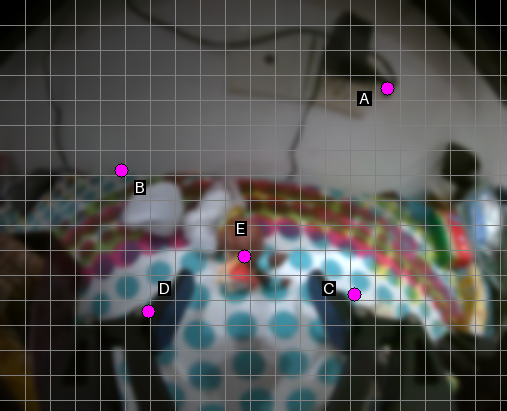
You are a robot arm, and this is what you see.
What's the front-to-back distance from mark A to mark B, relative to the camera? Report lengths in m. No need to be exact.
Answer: 0.11
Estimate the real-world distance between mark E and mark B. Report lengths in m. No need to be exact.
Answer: 0.25
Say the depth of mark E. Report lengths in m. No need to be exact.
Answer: 0.15
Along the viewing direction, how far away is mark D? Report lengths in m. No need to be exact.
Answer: 0.07
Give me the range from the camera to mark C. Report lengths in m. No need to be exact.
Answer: 0.16
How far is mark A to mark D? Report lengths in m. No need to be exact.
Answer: 0.28
